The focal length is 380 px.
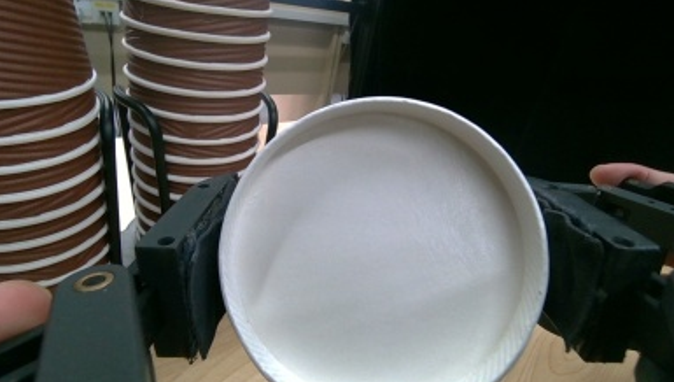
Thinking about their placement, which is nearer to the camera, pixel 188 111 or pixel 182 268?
pixel 182 268

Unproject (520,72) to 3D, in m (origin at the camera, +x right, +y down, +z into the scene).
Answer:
(0.549, -0.353, 1.137)

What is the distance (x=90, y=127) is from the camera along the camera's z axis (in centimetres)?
19.6

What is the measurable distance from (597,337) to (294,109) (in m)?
2.171

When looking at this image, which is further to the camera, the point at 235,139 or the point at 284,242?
the point at 235,139

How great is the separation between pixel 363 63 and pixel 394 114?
1.632 metres

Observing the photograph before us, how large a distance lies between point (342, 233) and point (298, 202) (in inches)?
0.49

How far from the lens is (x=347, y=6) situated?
1551 millimetres

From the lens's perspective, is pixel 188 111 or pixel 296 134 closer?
pixel 296 134

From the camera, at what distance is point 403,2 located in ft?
4.864

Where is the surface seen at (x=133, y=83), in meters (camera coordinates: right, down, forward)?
(-0.122, -0.065, 0.226)

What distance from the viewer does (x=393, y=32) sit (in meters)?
1.540

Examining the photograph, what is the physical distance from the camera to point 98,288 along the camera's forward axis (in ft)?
0.218

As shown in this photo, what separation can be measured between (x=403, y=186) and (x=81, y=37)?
191 millimetres

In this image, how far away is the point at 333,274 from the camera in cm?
8.6

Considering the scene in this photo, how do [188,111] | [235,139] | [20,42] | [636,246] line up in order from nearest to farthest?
[636,246]
[20,42]
[188,111]
[235,139]

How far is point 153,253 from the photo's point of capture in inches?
2.80

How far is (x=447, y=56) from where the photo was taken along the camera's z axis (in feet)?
4.470

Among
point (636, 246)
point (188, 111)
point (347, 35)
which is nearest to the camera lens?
point (636, 246)

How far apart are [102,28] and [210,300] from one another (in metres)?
1.562

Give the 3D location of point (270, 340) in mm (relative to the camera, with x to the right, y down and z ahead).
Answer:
(-15, 33, 83)

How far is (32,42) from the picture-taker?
16.0 cm

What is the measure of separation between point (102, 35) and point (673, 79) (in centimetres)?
166.5
